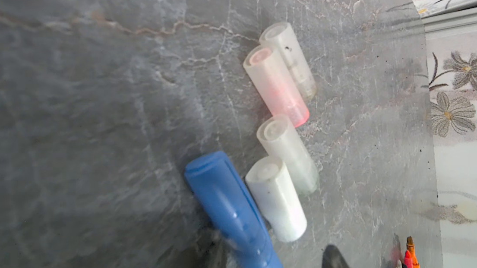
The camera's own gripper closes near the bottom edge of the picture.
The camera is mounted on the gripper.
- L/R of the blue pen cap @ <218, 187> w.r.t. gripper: left
